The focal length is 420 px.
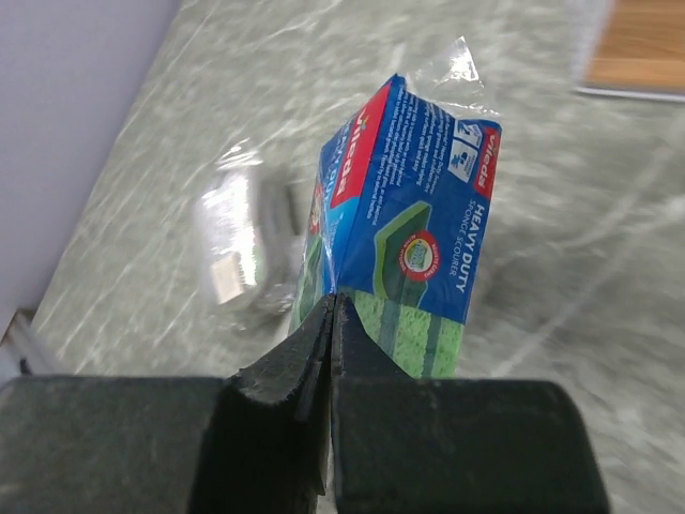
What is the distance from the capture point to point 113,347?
54.7 cm

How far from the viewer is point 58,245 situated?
0.709 meters

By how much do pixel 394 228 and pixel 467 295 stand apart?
1.65 inches

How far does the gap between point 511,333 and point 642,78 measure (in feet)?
0.667

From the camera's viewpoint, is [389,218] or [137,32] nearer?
[389,218]

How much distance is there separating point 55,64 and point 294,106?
0.420m

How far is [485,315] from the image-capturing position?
32.0 centimetres

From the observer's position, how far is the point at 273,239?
0.396m

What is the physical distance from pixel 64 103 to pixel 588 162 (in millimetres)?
729

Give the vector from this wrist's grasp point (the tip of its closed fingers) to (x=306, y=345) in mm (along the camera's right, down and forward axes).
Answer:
(-5, 2, -52)

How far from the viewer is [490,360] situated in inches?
12.22

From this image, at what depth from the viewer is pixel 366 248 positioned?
151 millimetres

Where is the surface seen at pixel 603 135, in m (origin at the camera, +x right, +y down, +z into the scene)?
(0.188, -0.089, 0.309)

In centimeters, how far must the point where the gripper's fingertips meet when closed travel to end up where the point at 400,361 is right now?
3.3

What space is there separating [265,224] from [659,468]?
0.343m

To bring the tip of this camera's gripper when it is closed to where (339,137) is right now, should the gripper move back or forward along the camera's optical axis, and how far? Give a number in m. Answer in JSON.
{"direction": "forward", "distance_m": 0.045}

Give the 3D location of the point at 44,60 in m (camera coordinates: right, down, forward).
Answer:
(-0.453, -0.287, 0.614)

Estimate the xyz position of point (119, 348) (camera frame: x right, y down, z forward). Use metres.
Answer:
(-0.300, 0.121, 0.541)

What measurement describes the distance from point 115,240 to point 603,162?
610mm

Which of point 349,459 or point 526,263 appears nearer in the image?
point 349,459

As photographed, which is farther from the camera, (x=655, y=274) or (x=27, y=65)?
(x=27, y=65)

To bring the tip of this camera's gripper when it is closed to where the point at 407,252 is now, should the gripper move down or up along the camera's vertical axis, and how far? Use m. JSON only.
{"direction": "up", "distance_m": 0.019}

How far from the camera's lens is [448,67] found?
393 millimetres

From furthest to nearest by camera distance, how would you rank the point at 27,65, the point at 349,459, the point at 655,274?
the point at 27,65 > the point at 655,274 > the point at 349,459

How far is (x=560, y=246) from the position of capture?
1.003 ft

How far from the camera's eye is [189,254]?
0.514 m

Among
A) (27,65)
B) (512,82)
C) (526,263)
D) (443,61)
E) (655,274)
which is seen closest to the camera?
(655,274)
